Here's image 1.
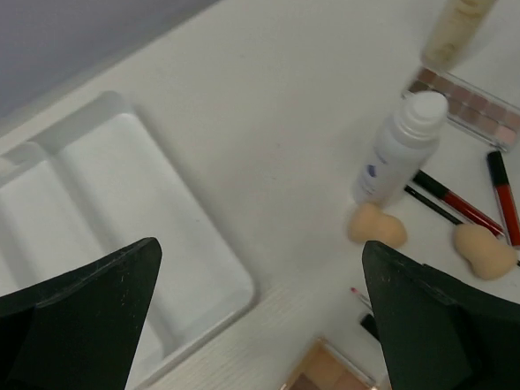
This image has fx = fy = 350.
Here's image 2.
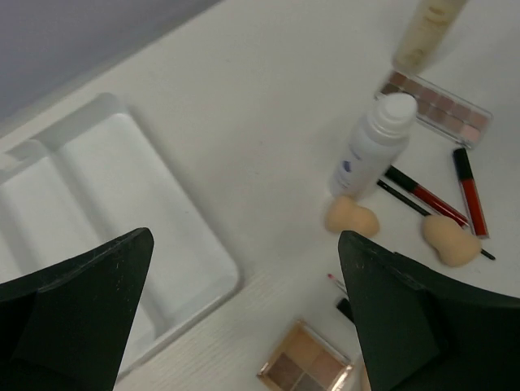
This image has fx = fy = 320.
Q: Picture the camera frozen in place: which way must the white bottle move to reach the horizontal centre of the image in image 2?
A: left
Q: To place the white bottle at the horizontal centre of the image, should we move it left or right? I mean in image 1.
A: left
